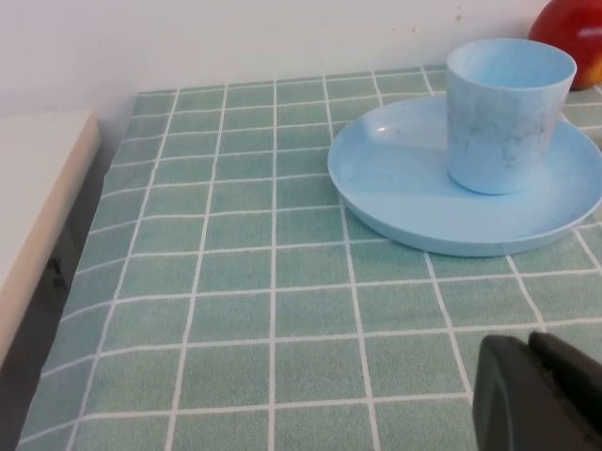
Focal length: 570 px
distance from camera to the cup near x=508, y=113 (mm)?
about 298 mm
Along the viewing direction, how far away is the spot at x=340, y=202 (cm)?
about 33.7 cm
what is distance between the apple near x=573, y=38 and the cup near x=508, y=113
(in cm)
about 14.4 cm
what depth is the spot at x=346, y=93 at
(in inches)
about 17.6 in
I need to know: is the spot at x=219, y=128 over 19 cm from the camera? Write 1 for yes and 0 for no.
1
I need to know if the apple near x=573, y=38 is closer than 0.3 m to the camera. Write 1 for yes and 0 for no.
0
